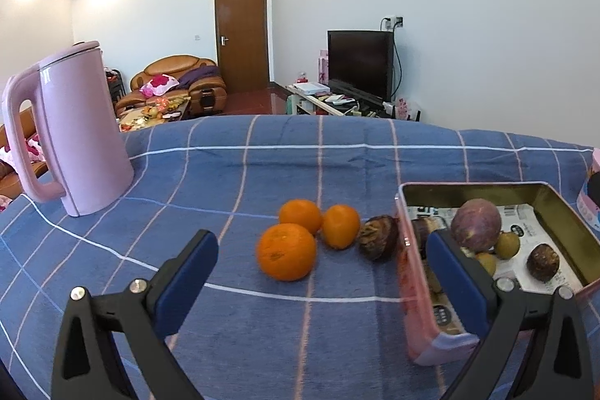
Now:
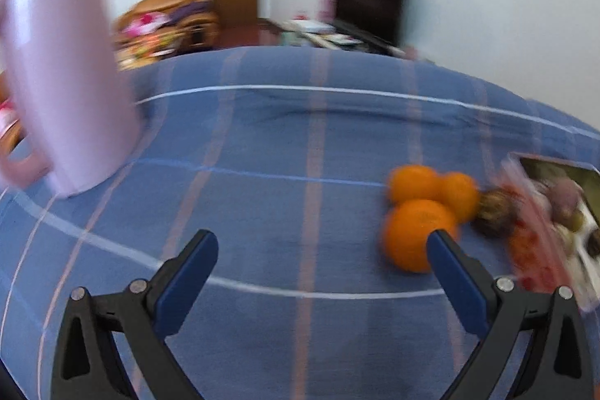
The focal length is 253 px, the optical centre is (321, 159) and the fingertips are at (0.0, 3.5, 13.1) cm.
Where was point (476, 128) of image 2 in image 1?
[389, 167]
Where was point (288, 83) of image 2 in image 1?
[227, 145]
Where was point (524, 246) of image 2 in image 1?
[402, 267]
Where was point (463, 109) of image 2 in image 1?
[371, 151]
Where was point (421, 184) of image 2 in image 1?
[299, 214]
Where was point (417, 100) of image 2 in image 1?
[325, 148]
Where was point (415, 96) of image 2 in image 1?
[323, 146]
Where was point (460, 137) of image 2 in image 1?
[364, 176]
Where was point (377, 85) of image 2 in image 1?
[292, 141]
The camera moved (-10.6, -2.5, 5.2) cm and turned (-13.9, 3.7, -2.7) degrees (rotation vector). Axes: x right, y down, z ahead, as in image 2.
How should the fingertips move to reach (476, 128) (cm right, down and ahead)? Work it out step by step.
Match in image 1: (389, 167)
Lens distortion: too large to triangulate
Depth by eye ≈ 22.9 cm
Right of the camera ≈ 16.4 cm
Down from the camera ≈ -3.3 cm
From the fingertips = (right, down, depth) - fingertips = (16.4, -3.3, 22.9) - (0.0, 3.5, 13.1) = (16.4, -6.8, 9.8) cm
Would closing now pinch that exact spot? no
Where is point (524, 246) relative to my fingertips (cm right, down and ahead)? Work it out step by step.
Match in image 1: (402, 267)
Lens distortion: too large to triangulate
Depth by eye ≈ 13.9 cm
Right of the camera ≈ 15.7 cm
Down from the camera ≈ 6.6 cm
From the fingertips = (right, down, depth) - fingertips = (15.7, 6.6, 13.9) - (0.0, 3.5, 13.1) = (15.7, 3.1, 0.8) cm
Would closing now pinch that exact spot? no
